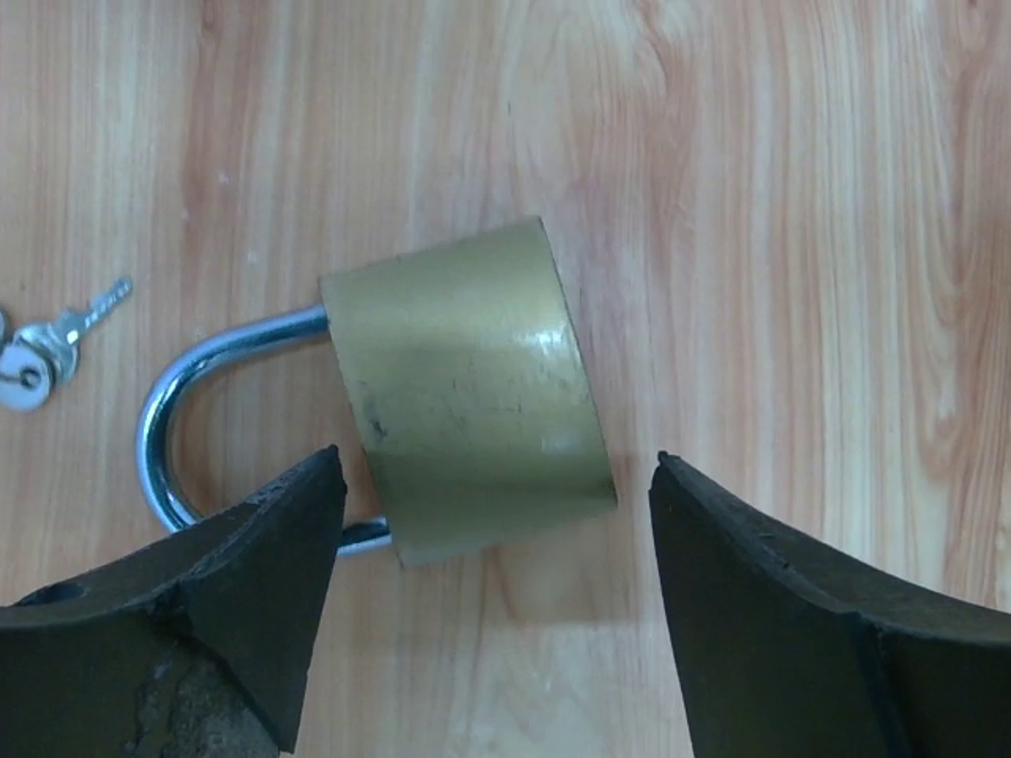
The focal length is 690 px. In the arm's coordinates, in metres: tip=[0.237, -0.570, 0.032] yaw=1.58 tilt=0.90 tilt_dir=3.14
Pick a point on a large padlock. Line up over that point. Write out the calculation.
Large padlock: at (447, 324)
Spot straight below the gripper: (497, 465)
Gap right in the image ≈ -0.011 m
Gap up in the image ≈ 0.030 m
Image right, in the arm's axes = (cos(yaw), sin(yaw)) = (cos(1.58), sin(1.58)) = (-0.009, 1.000)
Image up, in the arm's axes = (-sin(yaw), cos(yaw)) = (-1.000, -0.009)
Move = gap right · image right + gap up · image up = -0.011 · (-0.009, 1.000) + 0.030 · (-1.000, -0.009) = (-0.030, -0.011) m
Target = tip + move = (0.237, -0.570) + (-0.030, -0.011) = (0.207, -0.581) m
Distance to move = √((-0.030)² + (-0.011)²) = 0.032 m
Lined up to begin with (within 0.02 m)? 0.032 ≥ 0.02, so no
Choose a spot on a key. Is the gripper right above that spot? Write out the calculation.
Key: at (56, 338)
Spot straight below the gripper: (497, 465)
Gap right in the image ≈ -0.100 m
Gap up in the image ≈ 0.027 m
Image right, in the arm's axes = (cos(yaw), sin(yaw)) = (cos(1.58), sin(1.58)) = (-0.009, 1.000)
Image up, in the arm's axes = (-sin(yaw), cos(yaw)) = (-1.000, -0.009)
Move = gap right · image right + gap up · image up = -0.100 · (-0.009, 1.000) + 0.027 · (-1.000, -0.009) = (-0.026, -0.100) m
Target = tip + move = (0.237, -0.570) + (-0.026, -0.100) = (0.211, -0.670) m
Distance to move = √((-0.026)² + (-0.100)²) = 0.103 m
Lined up (within 0.02 m)? 0.103 ≥ 0.02, so no
